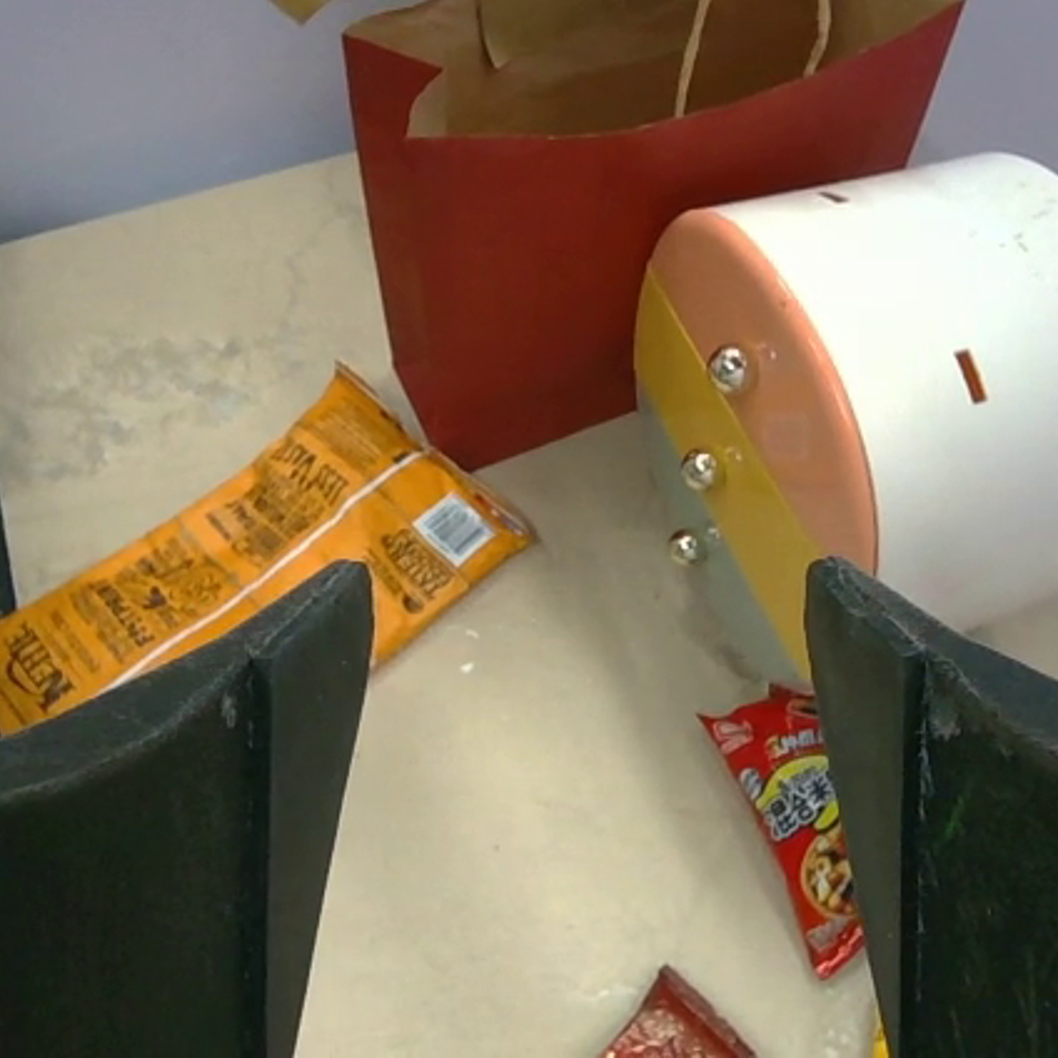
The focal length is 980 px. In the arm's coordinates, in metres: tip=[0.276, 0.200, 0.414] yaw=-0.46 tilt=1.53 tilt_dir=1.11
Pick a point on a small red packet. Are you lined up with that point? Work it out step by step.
Small red packet: at (769, 739)
Going straight down, the gripper lands at: (568, 999)
Offset right in the picture ≈ 0.103 m
Offset up in the picture ≈ 0.117 m
Picture right, in the arm's axes = (cos(yaw), sin(yaw)) = (cos(-0.46), sin(-0.46)) = (0.896, -0.444)
Picture up, in the arm's axes = (-sin(yaw), cos(yaw)) = (0.444, 0.896)
Move = offset right * picture right + offset up * picture up = 0.103 * (0.896, -0.444) + 0.117 * (0.444, 0.896) = (0.144, 0.059) m
Goal = tip + move = (0.276, 0.200) + (0.144, 0.059) = (0.420, 0.259) m
Length of the move = sqrt(0.144^2 + 0.059^2) = 0.156 m
Lined up (within 0.02 m)? 0.156 >= 0.02, so no
